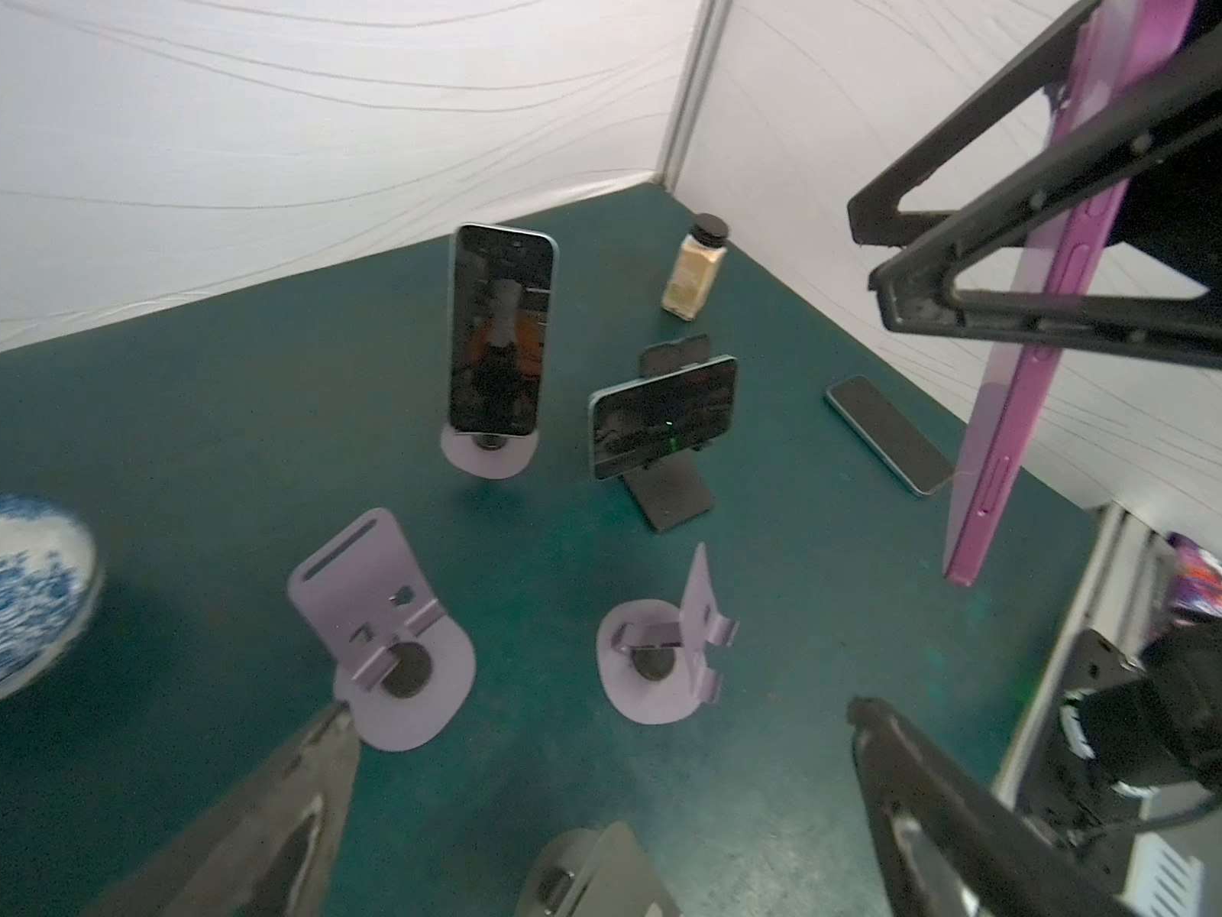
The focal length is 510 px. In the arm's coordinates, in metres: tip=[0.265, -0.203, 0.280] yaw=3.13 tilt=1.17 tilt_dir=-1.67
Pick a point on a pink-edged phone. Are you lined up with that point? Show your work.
Pink-edged phone: at (1133, 33)
Going straight down, the gripper lands at: (505, 848)
Offset right in the picture: about 0.084 m
Offset up in the picture: about 0.095 m
Picture right, in the arm's axes = (cos(yaw), sin(yaw)) = (cos(3.13), sin(3.13)) = (-1.000, 0.012)
Picture up, in the arm's axes = (-sin(yaw), cos(yaw)) = (-0.012, -1.000)
Move = offset right * picture right + offset up * picture up = 0.084 * (-1.000, 0.012) + 0.095 * (-0.012, -1.000) = (-0.085, -0.094) m
Target = tip + move = (0.265, -0.203) + (-0.085, -0.094) = (0.180, -0.297) m
Distance to move = sqrt((-0.085)^2 + (-0.094)^2) = 0.127 m
Lined up (within 0.02 m)? 0.127 >= 0.02, so no
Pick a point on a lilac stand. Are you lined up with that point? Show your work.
Lilac stand: at (360, 590)
Going straight down, the gripper lands at: (505, 848)
Offset right in the picture: about -0.095 m
Offset up in the picture: about 0.099 m
Picture right, in the arm's axes = (cos(yaw), sin(yaw)) = (cos(3.13), sin(3.13)) = (-1.000, 0.012)
Picture up, in the arm's axes = (-sin(yaw), cos(yaw)) = (-0.012, -1.000)
Move = offset right * picture right + offset up * picture up = -0.095 * (-1.000, 0.012) + 0.099 * (-0.012, -1.000) = (0.094, -0.100) m
Target = tip + move = (0.265, -0.203) + (0.094, -0.100) = (0.359, -0.303) m
Distance to move = sqrt(0.094^2 + (-0.100)^2) = 0.137 m
Lined up (within 0.02 m)? 0.137 >= 0.02, so no
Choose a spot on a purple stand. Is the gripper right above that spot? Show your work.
Purple stand: at (502, 463)
Going straight down, the gripper lands at: (505, 848)
Offset right in the picture: about -0.032 m
Offset up in the picture: about 0.256 m
Picture right, in the arm's axes = (cos(yaw), sin(yaw)) = (cos(3.13), sin(3.13)) = (-1.000, 0.012)
Picture up, in the arm's axes = (-sin(yaw), cos(yaw)) = (-0.012, -1.000)
Move = offset right * picture right + offset up * picture up = -0.032 * (-1.000, 0.012) + 0.256 * (-0.012, -1.000) = (0.029, -0.256) m
Target = tip + move = (0.265, -0.203) + (0.029, -0.256) = (0.294, -0.459) m
Distance to move = sqrt(0.029^2 + (-0.256)^2) = 0.258 m
Lined up (within 0.02 m)? 0.258 >= 0.02, so no
